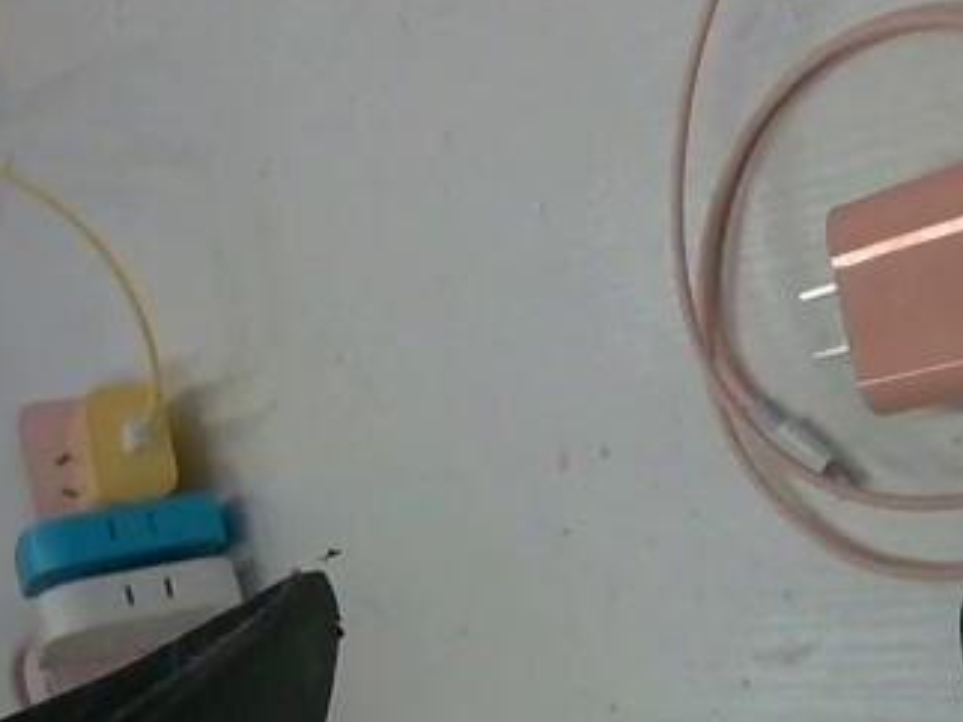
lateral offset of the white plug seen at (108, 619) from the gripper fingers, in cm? Something like 17.5 centimeters left.
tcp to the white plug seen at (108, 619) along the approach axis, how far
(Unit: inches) Around 4.6 inches forward.
